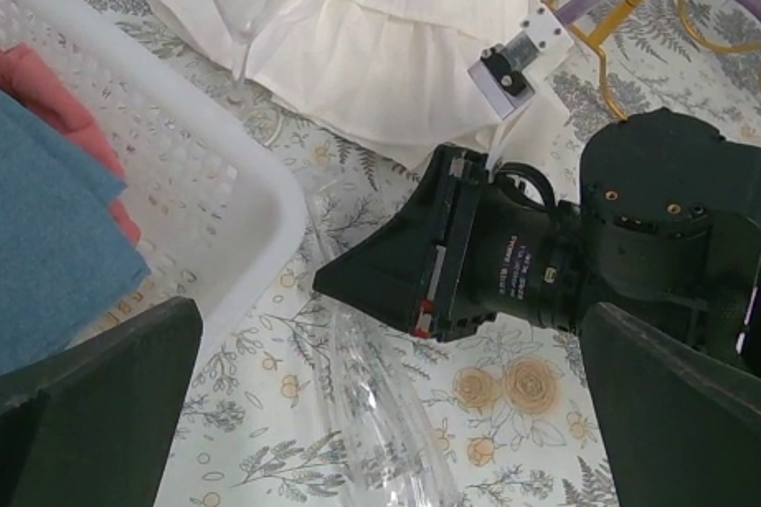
1. To look directly at the white basket @ x=217, y=208, should a person sharing the camera's viewpoint turn right or left?
left
2. Suppose a robot drags the white basket @ x=217, y=208 a little to the right. Relative to the image, is that away from the centre or toward the centre?
toward the centre
3. Would tapping the red cloth @ x=18, y=70 from the left move it closer to the middle of the image?
yes
4. Which vertical rule-of-thirds line is the blue cloth @ x=0, y=251 nearer to: left or right?
left
